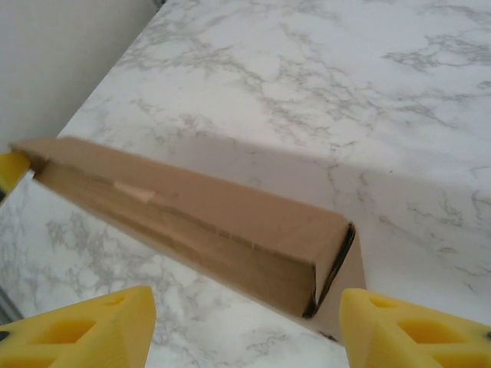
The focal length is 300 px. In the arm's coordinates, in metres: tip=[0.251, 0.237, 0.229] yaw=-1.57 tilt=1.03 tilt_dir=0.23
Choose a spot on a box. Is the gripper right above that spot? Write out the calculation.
Box: at (288, 253)
Spot straight below the gripper: (291, 325)
Error right in the image: about 0.008 m
Error up in the image: about 0.023 m
Image right, in the arm's axes = (cos(yaw), sin(yaw)) = (cos(-1.57), sin(-1.57)) = (0.001, -1.000)
Image up, in the arm's axes = (-sin(yaw), cos(yaw)) = (1.000, 0.001)
Move = error right * image right + error up * image up = 0.008 * (0.001, -1.000) + 0.023 * (1.000, 0.001) = (0.023, -0.008) m
Target = tip + move = (0.251, 0.237) + (0.023, -0.008) = (0.274, 0.229) m
Distance to move = sqrt(0.023^2 + (-0.008)^2) = 0.024 m
Lined up (within 0.02 m)? 0.024 >= 0.02, so no
